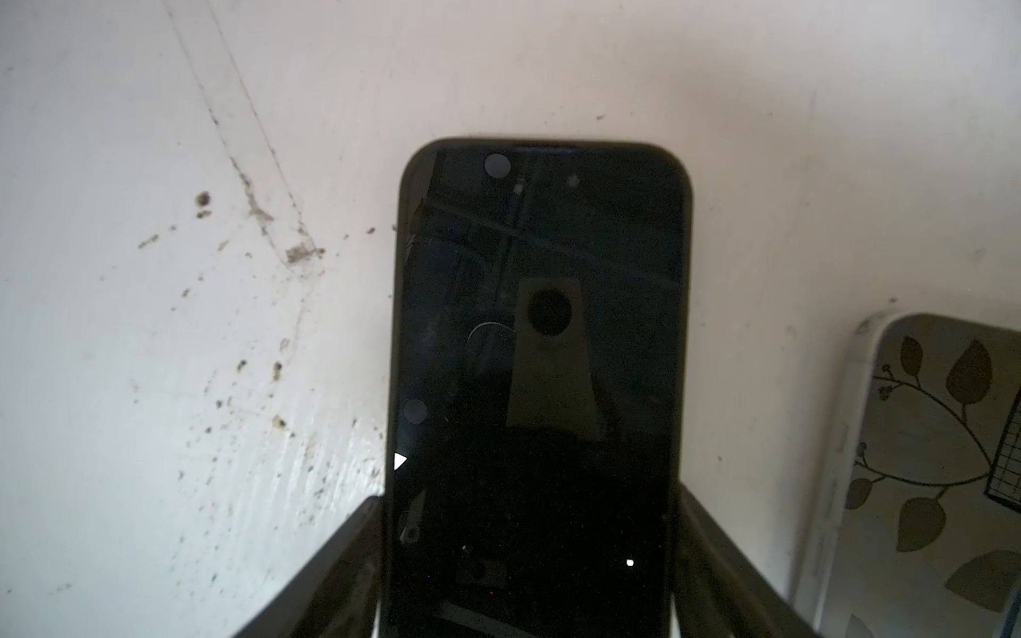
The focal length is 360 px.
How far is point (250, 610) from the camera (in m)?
0.10
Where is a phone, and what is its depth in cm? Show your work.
Position in the image: (544, 233)
Edges: (391, 384), (680, 398)
Apparent size = sqrt((680 - 391)^2 + (398 - 384)^2) = 289 px
Physical size: about 7.5 cm
Depth = focal length * physical size / apparent size = 360 * 7.5 / 289 = 9.3 cm
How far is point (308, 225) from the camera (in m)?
0.10
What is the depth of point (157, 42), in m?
0.10
